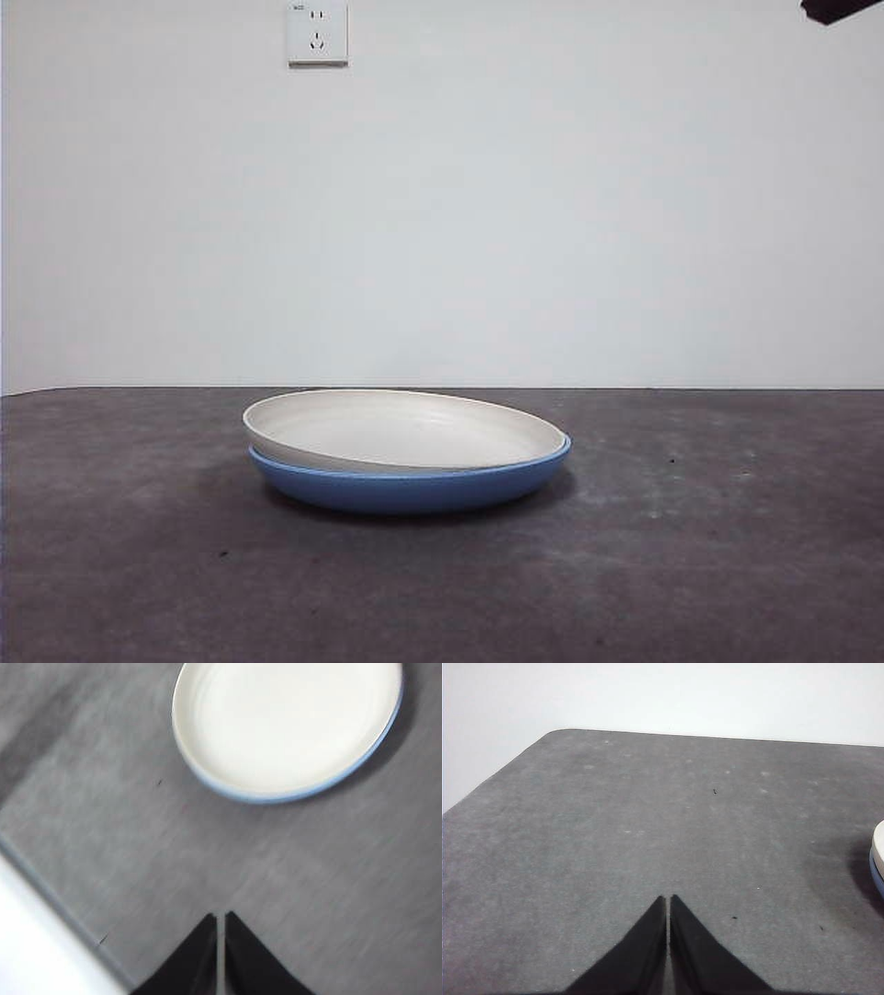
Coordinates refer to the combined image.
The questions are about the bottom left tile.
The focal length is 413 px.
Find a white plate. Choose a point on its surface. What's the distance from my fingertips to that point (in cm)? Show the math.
Where the fingertips would meet: at (221, 926), depth ≈ 12.3 cm
White plate: at (287, 697), depth ≈ 39.8 cm
Forward = object depth - fingertip depth = 39.8 - 12.3 = 27.5 cm
Right of the fingertips ≈ 6.5 cm
Down from the fingertips ≈ -15.4 cm
Total distance = sqrt(forward^2 + right^2 + down^2) = sqrt(27.5^2 + 6.5^2 + (-15.4)^2) = 32.2 cm
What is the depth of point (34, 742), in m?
0.509
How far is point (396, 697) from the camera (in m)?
0.334
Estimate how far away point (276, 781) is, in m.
0.365
